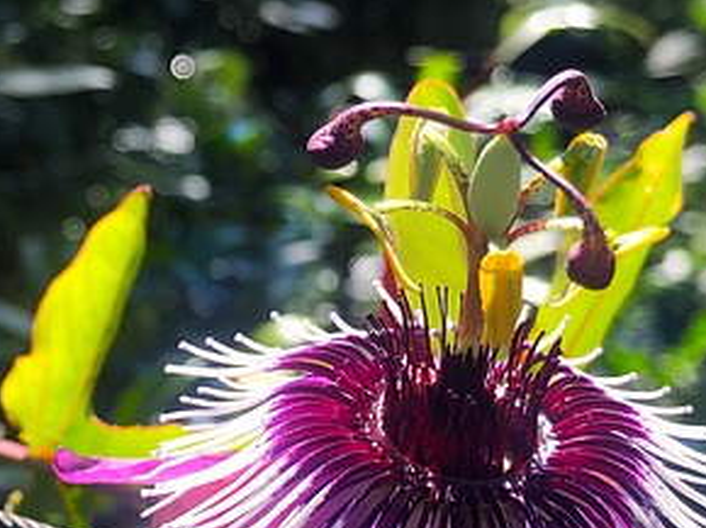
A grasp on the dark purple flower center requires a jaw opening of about 0.02m.
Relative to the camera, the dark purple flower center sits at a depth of 0.26m.
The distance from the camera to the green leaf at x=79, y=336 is 0.29m.
